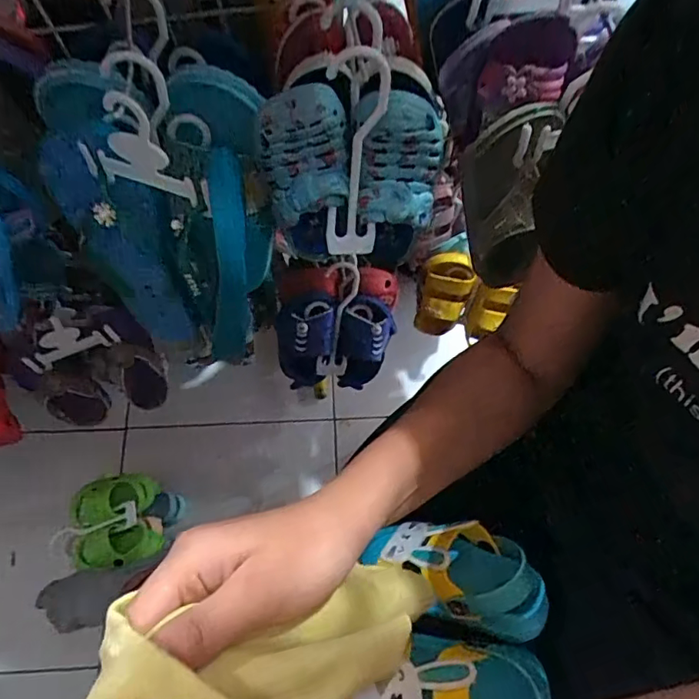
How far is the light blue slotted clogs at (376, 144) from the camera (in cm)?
43.7
